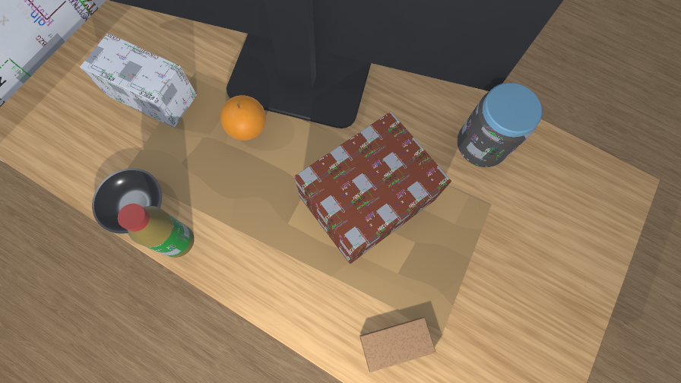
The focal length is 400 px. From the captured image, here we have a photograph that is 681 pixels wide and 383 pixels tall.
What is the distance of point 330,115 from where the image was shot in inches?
25.58

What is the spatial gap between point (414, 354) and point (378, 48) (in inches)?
16.64

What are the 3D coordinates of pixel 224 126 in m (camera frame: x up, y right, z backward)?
(0.097, -0.173, -0.601)

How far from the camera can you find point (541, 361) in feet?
1.822

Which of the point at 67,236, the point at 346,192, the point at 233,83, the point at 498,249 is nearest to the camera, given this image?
the point at 346,192

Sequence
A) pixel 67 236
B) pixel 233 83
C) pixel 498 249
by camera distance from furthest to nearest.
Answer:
pixel 67 236
pixel 233 83
pixel 498 249

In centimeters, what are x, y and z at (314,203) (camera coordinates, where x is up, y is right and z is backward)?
(-1.5, -3.4, -52.6)

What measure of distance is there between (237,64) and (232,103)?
116mm

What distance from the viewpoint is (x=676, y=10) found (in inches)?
61.82

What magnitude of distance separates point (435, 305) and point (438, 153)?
0.774 ft

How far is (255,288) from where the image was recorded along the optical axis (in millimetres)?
574

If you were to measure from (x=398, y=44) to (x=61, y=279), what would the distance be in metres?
1.202

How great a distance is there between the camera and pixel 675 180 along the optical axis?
1347 millimetres

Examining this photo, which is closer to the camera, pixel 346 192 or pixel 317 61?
pixel 346 192

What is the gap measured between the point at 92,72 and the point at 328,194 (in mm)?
389

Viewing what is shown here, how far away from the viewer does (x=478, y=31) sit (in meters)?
0.493

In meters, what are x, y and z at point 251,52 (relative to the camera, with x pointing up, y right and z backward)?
(0.236, -0.152, -0.682)

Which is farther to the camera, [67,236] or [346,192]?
[67,236]

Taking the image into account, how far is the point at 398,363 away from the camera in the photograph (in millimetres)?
527

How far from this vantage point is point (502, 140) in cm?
54.7

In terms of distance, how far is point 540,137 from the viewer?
2.172 ft

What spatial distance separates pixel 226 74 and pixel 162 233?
31.7 cm

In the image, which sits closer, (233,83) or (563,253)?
(563,253)
